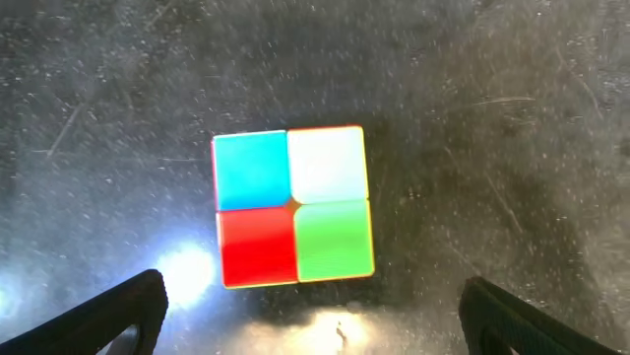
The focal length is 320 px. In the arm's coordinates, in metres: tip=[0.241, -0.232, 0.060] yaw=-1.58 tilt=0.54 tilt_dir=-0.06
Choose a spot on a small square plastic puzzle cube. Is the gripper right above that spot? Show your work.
Small square plastic puzzle cube: at (293, 205)
Where the gripper would land: (313, 275)
Error right in the image ≈ -0.007 m
Error up in the image ≈ 0.022 m
Image right, in the arm's axes = (cos(yaw), sin(yaw)) = (cos(-1.58), sin(-1.58)) = (-0.009, -1.000)
Image up, in the arm's axes = (-sin(yaw), cos(yaw)) = (1.000, -0.009)
Move = error right * image right + error up * image up = -0.007 * (-0.009, -1.000) + 0.022 * (1.000, -0.009) = (0.022, 0.007) m
Target = tip + move = (0.241, -0.232) + (0.022, 0.007) = (0.263, -0.225) m
Length of the move = sqrt(0.022^2 + 0.007^2) = 0.023 m
Lined up (within 0.02 m)? 0.023 >= 0.02, so no
